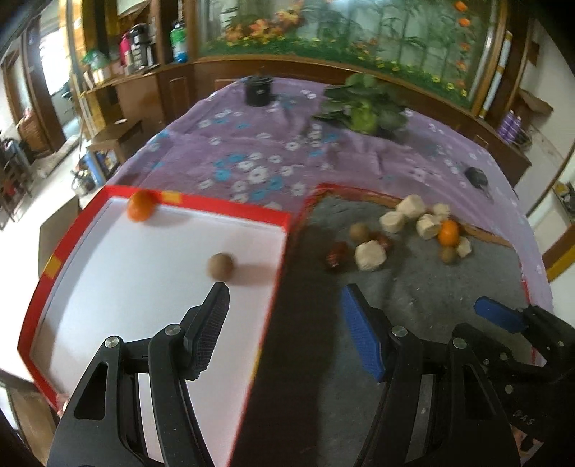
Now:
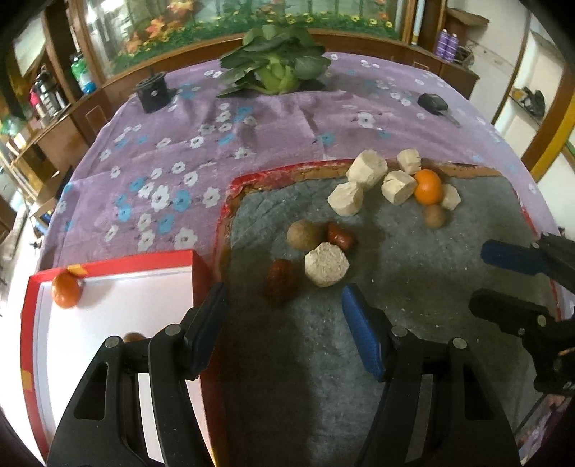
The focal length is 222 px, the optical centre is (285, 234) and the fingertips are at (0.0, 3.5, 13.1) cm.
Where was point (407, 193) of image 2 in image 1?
[433, 233]
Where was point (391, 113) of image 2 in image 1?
[440, 175]
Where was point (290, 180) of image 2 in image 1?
[359, 198]
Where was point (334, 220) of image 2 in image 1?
[381, 232]
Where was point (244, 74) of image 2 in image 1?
[341, 109]
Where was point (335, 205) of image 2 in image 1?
[384, 222]
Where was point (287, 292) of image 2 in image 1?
[339, 265]
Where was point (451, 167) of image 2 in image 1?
[472, 228]
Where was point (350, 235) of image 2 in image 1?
[390, 243]
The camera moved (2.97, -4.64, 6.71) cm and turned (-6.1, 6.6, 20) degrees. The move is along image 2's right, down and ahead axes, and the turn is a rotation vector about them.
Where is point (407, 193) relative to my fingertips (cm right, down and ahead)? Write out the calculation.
Same point in image 1: (433, 233)
Lens distortion: too large to triangulate
Depth by eye ≈ 16.6 cm
Right of the camera ≈ 10.4 cm
Down from the camera ≈ -3.5 cm
From the fingertips = (right, down, depth) − fingertips = (10.4, -3.5, 16.6) − (0.0, 3.5, 13.1) = (10.4, -7.0, 3.5) cm
Would the fingertips close on that exact spot? no
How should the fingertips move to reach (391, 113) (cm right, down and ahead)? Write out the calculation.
Same point in image 1: (440, 175)
Lens distortion: too large to triangulate
Depth by eye ≈ 23.3 cm
Right of the camera ≈ 13.9 cm
Down from the camera ≈ -15.8 cm
From the fingertips = (right, down, depth) − fingertips = (13.9, -15.8, 23.3) − (0.0, 3.5, 13.1) = (13.9, -19.3, 10.2) cm
Would the fingertips close on that exact spot? no
